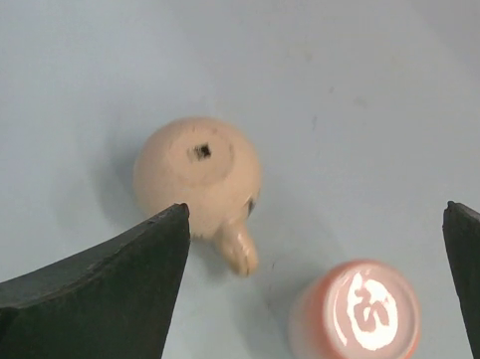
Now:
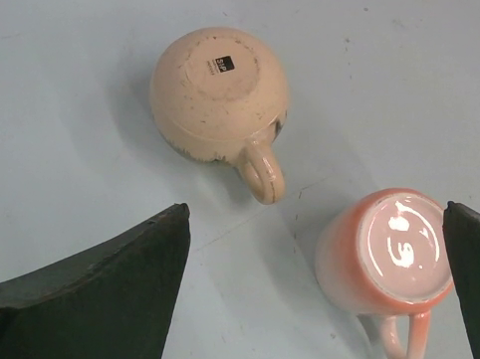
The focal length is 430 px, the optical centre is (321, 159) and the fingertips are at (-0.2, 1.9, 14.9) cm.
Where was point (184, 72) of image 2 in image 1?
[166, 160]
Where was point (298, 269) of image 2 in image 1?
[272, 338]
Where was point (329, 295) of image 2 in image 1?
out of view
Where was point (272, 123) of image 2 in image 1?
[245, 203]
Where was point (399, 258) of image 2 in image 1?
[364, 326]
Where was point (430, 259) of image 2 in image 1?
[391, 326]
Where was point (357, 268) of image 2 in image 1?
[326, 337]
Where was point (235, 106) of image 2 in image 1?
[212, 190]
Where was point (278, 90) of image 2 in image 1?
[251, 174]
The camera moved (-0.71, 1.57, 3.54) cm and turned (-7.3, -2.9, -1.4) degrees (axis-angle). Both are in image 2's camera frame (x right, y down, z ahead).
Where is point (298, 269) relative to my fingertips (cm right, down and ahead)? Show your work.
In image 1: (272, 338)
Lens distortion: small
Corrected for the turn = (272, 338) rotated by (7.3, 2.9, 1.4) degrees = (292, 275)
Shift in x = 292 - 298 = -6 px, too small to triangulate
Estimated depth: about 34.2 cm
Right of the camera = (x - centre x) * depth / focal length = (298 - 321) * 34.2 / 430 = -1.8 cm
Down from the camera = (y - centre y) * depth / focal length = (269 - 159) * 34.2 / 430 = 8.7 cm
From the fingertips = (right, down, depth) - fingertips = (-1.8, 8.7, 34.2) - (-0.2, 1.9, 14.9) = (-1.6, 6.8, 19.3) cm
If I closed now, would that point be between the fingertips? no
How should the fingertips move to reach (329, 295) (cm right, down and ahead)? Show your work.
In image 1: out of view, so can't triangulate
Estimated depth: about 33.3 cm
Right of the camera = (x - centre x) * depth / focal length = (329 - 321) * 33.3 / 430 = 0.6 cm
Down from the camera = (y - centre y) * depth / focal length = (295 - 159) * 33.3 / 430 = 10.5 cm
From the fingertips = (right, down, depth) - fingertips = (0.6, 10.5, 33.3) - (-0.2, 1.9, 14.9) = (0.8, 8.6, 18.4) cm
If I closed now, would that point be between the fingertips? no
